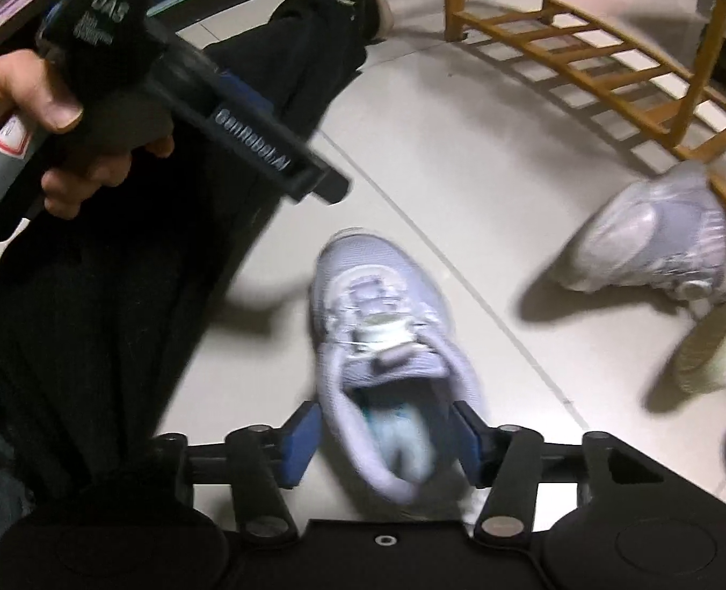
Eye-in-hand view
- Please tell me the depth of the spot at (455, 198) as seen from the camera. In cm, please. No need to be exact.
- 36cm.
- Am I right that the spot at (587, 455) is closer to the camera than the spot at (492, 379), or not? Return a boolean.
- True
- What is the true 3D distance from the spot at (492, 379) to the spot at (455, 198), in cm? No need to be exact.
- 17cm.
- How far into the scene is the spot at (516, 7), counting from the camera, in cm? No need to be exact.
- 61cm.
- Does the spot at (380, 23) appear closer to the camera than the spot at (623, 371) in this picture? Return a boolean.
- False
- Guess how far the spot at (253, 257) is from the lens. In cm, please. No need to be exact.
- 36cm.
- Work out how far the spot at (253, 257) is from the spot at (380, 23). In cm, please. No need to be exact.
- 42cm.
